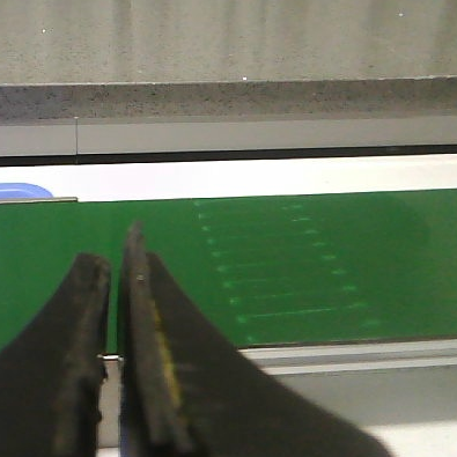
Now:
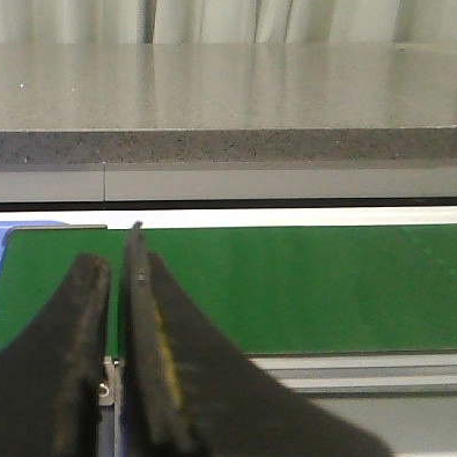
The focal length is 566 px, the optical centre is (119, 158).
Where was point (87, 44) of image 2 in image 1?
out of view
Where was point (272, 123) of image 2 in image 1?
[249, 74]
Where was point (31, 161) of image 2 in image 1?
[0, 116]
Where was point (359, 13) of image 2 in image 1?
out of view
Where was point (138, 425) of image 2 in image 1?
on the gripper
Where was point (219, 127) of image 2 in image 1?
[194, 80]
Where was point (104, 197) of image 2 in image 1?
[77, 150]
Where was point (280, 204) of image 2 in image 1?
[254, 155]
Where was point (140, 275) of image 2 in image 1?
on the gripper
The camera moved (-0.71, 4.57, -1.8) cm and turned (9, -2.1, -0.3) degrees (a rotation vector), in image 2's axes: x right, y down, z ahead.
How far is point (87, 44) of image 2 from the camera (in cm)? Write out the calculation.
Match in image 1: out of view, so can't triangulate
Estimated depth ≈ 114.4 cm
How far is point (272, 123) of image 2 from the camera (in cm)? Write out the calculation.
Match in image 1: (249, 74)
Lens distortion: small
Corrected for the turn = (249, 74) rotated by (-9, 2.1, 0.3) degrees = (270, 164)
Parallax in y = 164 - 123 = 41 px
Pixels from centre = 164 - 158 = 6 px
Depth = (focal length * move down - pixels from centre * move ahead) / parallax = (566 * 4.57 - 6 * (-1.8)) / 41 = (2586.62 - (-10.8)) / 41 = 2597.42 / 41 = 63.4 cm
